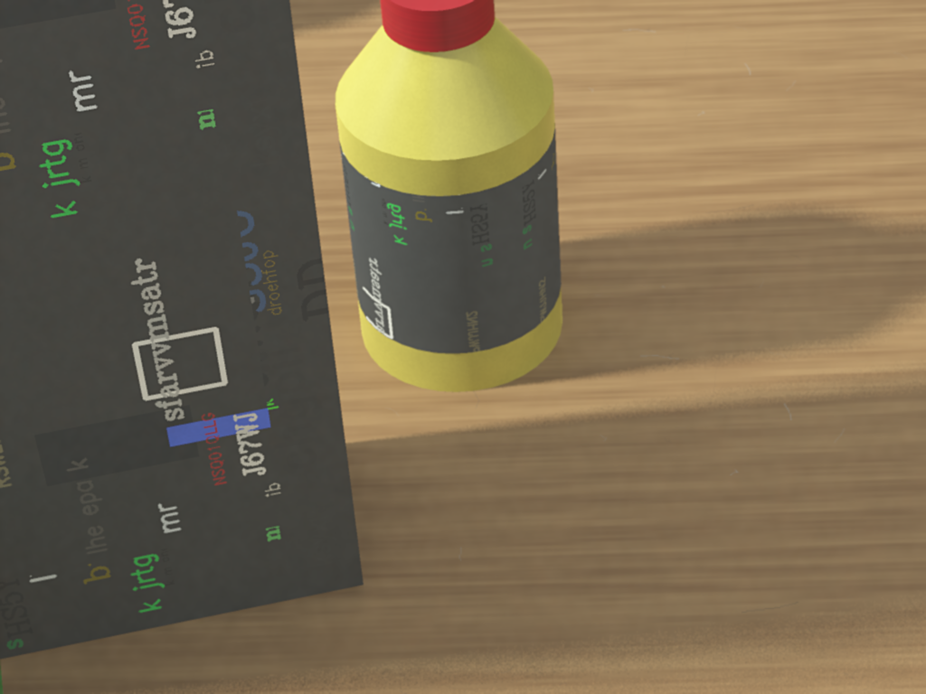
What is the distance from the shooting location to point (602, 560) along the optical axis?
63.7 cm

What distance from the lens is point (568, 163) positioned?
763 mm

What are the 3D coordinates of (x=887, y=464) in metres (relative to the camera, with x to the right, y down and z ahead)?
(0.116, 0.032, 0.657)

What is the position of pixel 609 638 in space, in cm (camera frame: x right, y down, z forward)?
(3.8, 7.5, 61.8)

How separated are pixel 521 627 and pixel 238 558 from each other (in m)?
0.07

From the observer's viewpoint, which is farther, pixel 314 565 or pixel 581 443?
pixel 581 443

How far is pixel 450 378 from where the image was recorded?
0.69 metres

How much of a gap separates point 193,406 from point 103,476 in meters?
0.03

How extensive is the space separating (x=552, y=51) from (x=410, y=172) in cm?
18.5

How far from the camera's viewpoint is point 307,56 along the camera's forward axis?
0.81 meters

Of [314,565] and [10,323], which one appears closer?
[10,323]

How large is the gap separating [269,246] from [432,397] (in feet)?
0.47

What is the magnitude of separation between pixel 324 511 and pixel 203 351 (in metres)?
0.07

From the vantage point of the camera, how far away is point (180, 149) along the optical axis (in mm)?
528

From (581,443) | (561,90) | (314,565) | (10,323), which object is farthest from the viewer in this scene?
(561,90)

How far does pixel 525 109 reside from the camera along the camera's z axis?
2.093 ft

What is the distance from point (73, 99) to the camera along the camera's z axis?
1.685 feet

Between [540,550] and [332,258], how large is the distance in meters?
0.14

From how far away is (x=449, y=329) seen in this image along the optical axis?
2.203 feet

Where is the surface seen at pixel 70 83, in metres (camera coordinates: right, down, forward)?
(-0.083, -0.056, 0.511)

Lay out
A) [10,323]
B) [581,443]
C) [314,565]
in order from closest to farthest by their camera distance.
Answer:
[10,323]
[314,565]
[581,443]

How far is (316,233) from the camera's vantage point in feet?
1.81

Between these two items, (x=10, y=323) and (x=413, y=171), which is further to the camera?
(x=413, y=171)
